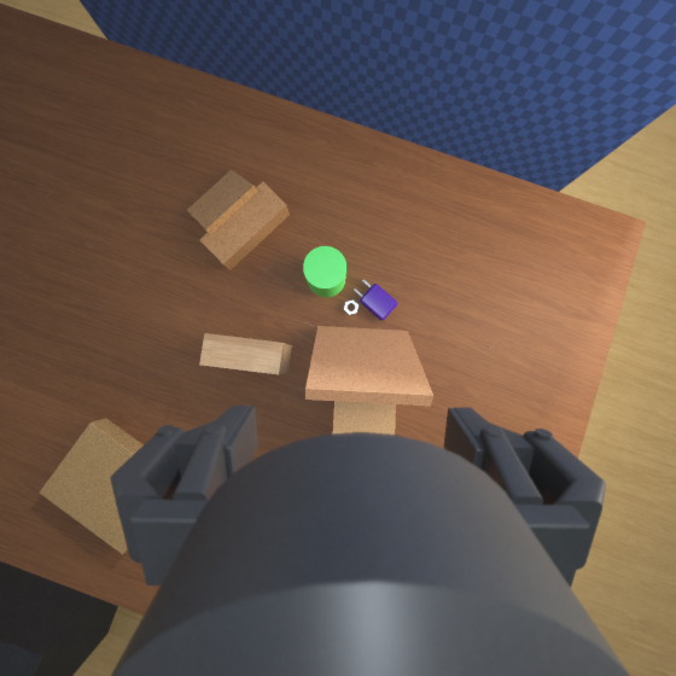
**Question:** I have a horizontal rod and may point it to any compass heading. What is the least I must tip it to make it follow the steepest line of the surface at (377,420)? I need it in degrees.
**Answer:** 0 degrees

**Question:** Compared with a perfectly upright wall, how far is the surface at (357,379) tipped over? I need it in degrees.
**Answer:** 32 degrees

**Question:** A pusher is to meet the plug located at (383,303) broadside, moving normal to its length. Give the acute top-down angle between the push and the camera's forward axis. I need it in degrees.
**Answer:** 42 degrees

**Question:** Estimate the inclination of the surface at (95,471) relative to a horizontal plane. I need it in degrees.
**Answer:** 0 degrees

